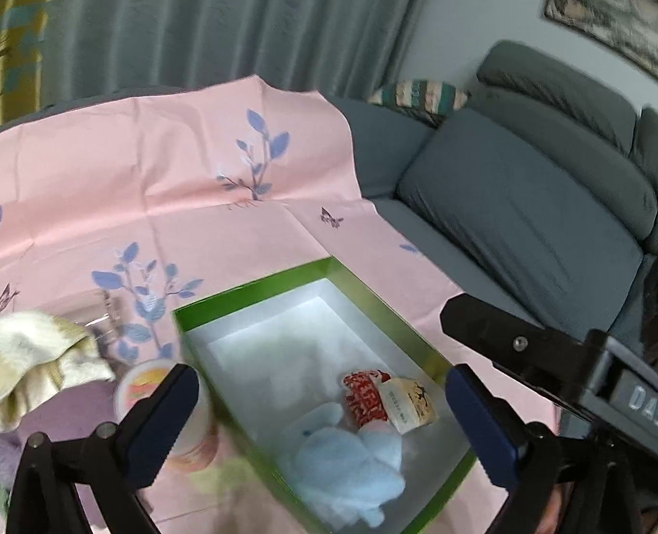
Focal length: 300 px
farther of point (466,218) and the pink cloth at (132,174):
Point (466,218)
the cream paper tag at (408,400) camera distance:
24 cm
far object point (161,63) vs point (211,99):
Point (161,63)
Distance (point (345,76), the pink cloth at (132,174)):
101 cm
true distance the cream paper tag at (408,400) to the grey sofa at (541,197):
61 cm
the grey sofa at (541,197) camera distance:
56 cm
point (224,160) camera distance:
50 cm
